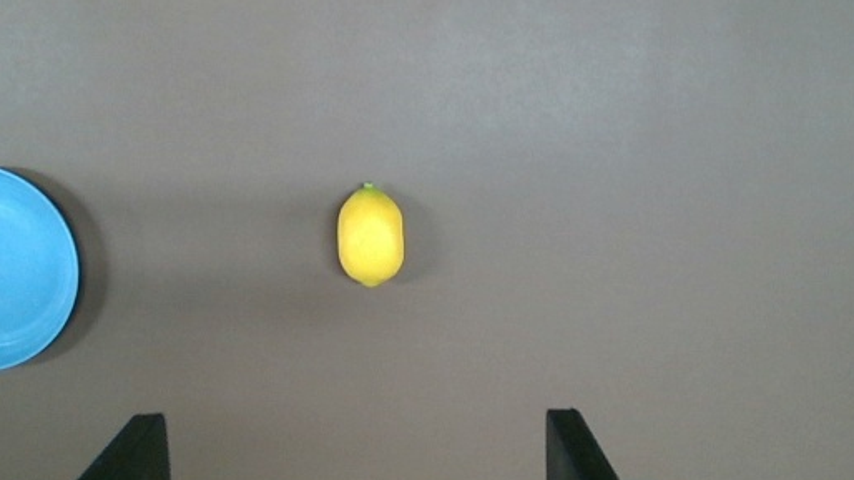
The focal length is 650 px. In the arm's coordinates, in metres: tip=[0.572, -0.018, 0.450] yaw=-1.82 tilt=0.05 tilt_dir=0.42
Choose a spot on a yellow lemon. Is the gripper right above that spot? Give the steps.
Yellow lemon: at (371, 236)
Where the gripper would land: (398, 218)
Gap right in the image ≈ -0.023 m
Gap up in the image ≈ -0.013 m
Image right, in the arm's axes = (cos(yaw), sin(yaw)) = (cos(-1.82), sin(-1.82)) = (-0.247, -0.969)
Image up, in the arm's axes = (-sin(yaw), cos(yaw)) = (0.969, -0.247)
Move = gap right × image right + gap up × image up = -0.023 × (-0.247, -0.969) + (-0.013) × (0.969, -0.247) = (-0.007, 0.025) m
Goal = tip + move = (0.572, -0.018) + (-0.007, 0.025) = (0.565, 0.007) m
Length of the move = √((-0.007)² + 0.025²) = 0.026 m
Lined up (within 0.02 m)? 0.026 ≥ 0.02, so no
